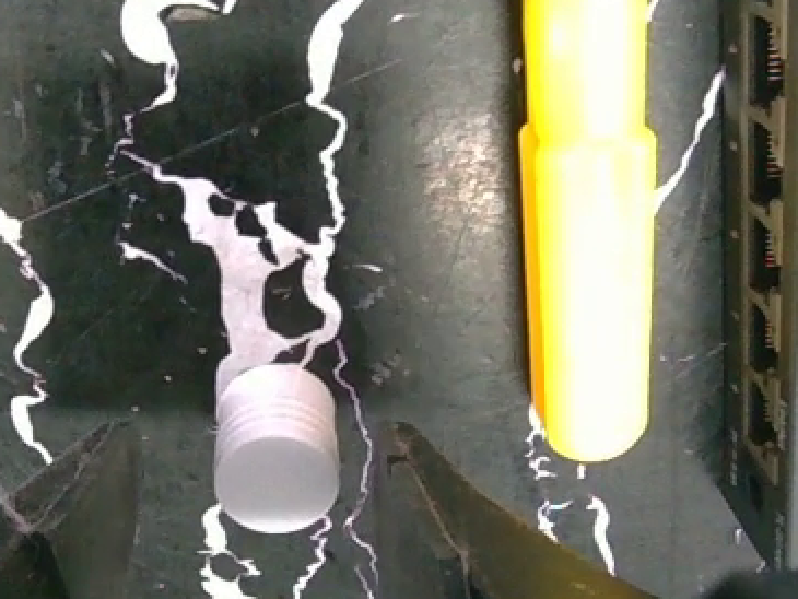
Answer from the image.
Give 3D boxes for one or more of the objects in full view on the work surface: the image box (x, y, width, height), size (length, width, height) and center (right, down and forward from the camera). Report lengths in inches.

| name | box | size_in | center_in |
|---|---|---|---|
| white cylindrical bottle | [214, 363, 127, 170] | [0.8, 0.7, 0.8] | [-0.8, 0.9, 6.0] |

